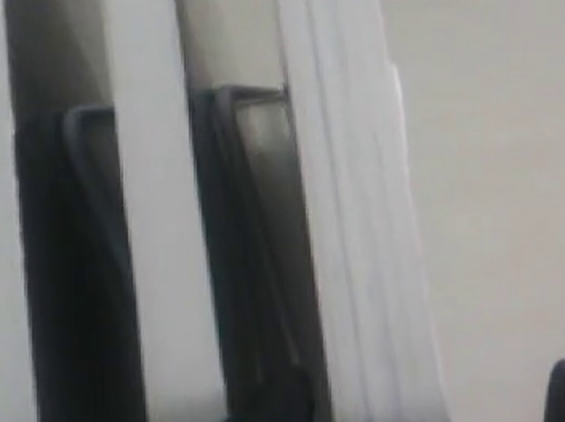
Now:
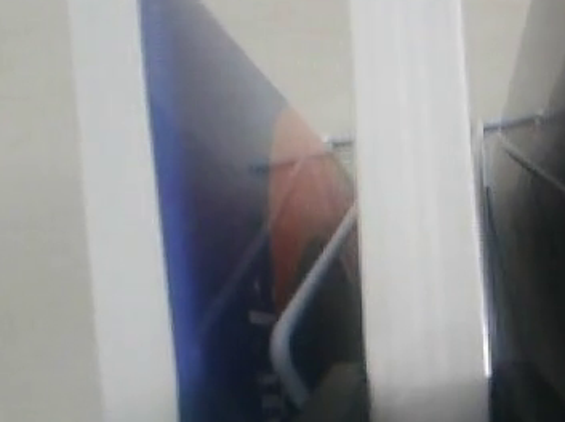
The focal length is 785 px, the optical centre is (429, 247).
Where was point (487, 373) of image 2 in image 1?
moved
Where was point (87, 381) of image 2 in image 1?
out of view
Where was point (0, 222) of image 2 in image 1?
out of view
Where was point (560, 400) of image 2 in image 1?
on the gripper
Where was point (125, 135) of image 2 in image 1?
out of view
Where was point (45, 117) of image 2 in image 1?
out of view
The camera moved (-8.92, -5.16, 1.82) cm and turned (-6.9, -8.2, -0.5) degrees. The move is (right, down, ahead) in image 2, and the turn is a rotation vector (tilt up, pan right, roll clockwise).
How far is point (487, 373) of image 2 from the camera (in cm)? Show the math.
In image 1: it moved, so can't triangulate
Depth ≈ 10.6 cm
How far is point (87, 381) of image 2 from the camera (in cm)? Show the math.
In image 1: out of view, so can't triangulate
Depth ≈ 34.0 cm
